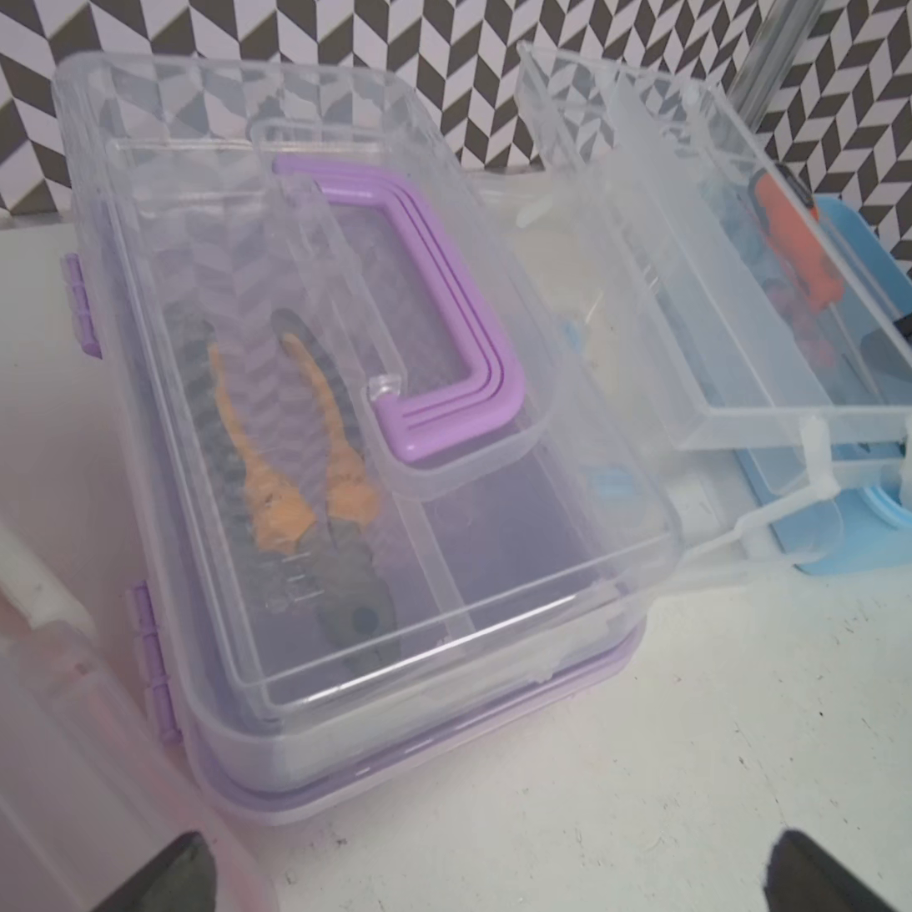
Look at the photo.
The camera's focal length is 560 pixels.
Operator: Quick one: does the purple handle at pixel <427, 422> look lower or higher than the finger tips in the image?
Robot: The purple handle at pixel <427, 422> is higher in the image.
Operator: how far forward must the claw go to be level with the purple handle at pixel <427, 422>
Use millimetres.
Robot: 104 mm more.
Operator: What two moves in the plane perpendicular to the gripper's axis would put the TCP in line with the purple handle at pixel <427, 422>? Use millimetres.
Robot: It's 6 mm left and 33 mm up in the gripper's frame.
